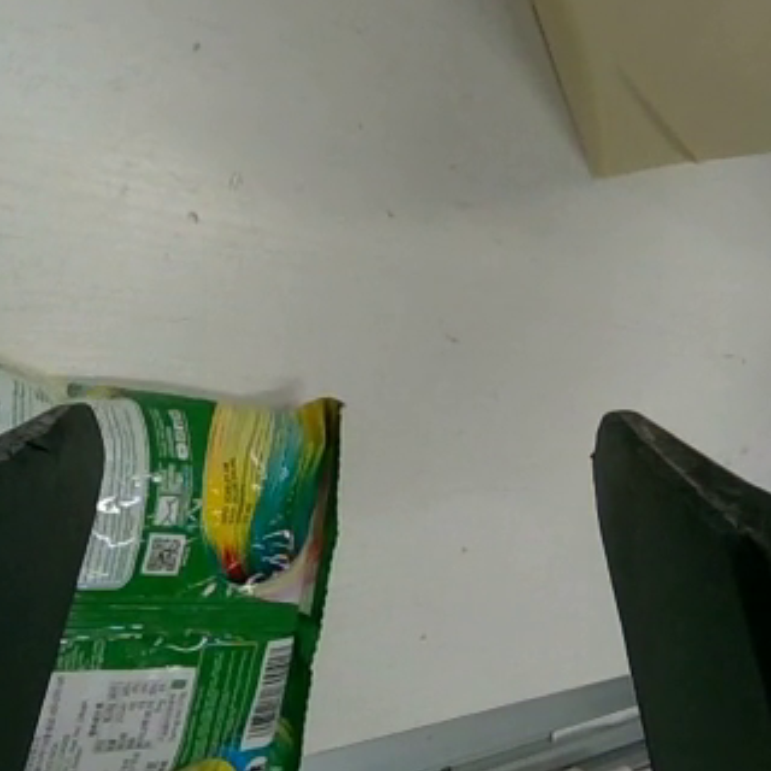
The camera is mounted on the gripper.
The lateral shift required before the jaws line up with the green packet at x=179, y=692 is 5.2 cm to the left.
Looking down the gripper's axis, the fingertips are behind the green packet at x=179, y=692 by 0.9 cm.
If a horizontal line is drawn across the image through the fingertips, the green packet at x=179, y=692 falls below it.
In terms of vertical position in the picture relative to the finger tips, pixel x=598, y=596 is further down.
